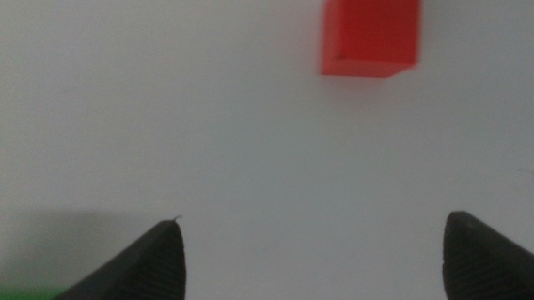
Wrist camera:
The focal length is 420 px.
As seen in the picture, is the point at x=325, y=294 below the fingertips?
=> Yes.
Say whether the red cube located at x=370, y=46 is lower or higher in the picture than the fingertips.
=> Higher.
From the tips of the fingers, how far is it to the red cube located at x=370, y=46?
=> About 14.4 cm.
